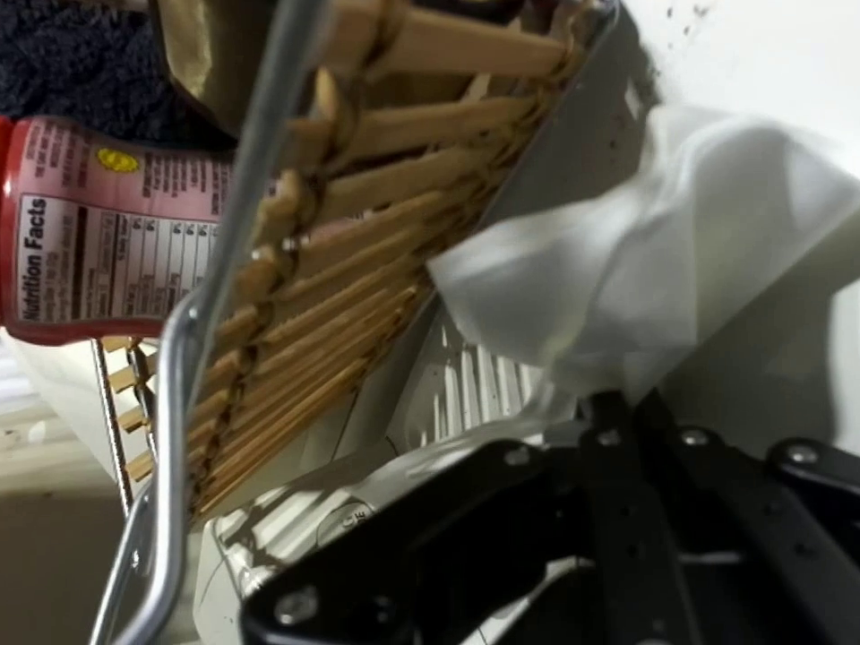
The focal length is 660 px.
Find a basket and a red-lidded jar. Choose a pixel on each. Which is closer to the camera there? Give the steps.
Basket: pixel (424, 121), depth ~ 12.2 cm
Red-lidded jar: pixel (102, 234), depth ~ 18.7 cm
Comparison: 12.2 < 18.7
Closer: basket
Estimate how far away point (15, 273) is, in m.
0.179
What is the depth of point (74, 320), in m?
0.193
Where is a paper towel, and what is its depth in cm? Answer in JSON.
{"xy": [683, 242], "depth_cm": 12.5}
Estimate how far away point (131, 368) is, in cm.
26.4
